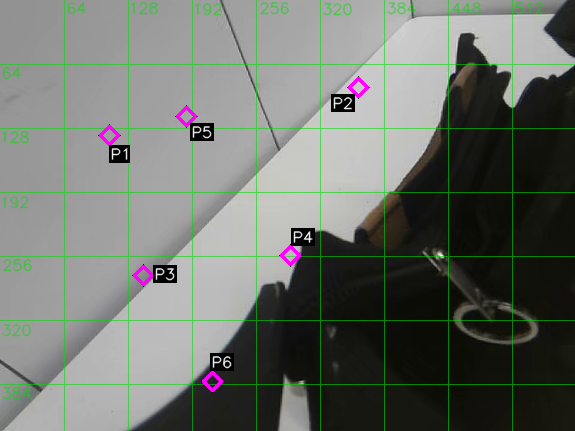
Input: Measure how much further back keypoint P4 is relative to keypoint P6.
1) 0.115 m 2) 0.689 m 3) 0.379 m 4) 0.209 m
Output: 3
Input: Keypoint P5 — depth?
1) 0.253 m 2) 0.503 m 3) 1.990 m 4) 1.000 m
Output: 2
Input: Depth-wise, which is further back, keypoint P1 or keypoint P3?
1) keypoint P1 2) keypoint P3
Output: 2
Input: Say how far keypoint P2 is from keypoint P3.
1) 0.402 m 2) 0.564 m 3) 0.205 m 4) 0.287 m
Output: 1
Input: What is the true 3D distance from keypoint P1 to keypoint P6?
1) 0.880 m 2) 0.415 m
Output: 2
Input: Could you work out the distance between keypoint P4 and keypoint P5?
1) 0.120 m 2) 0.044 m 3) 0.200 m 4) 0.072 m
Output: 3
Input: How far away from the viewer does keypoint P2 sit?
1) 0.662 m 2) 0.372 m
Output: 1
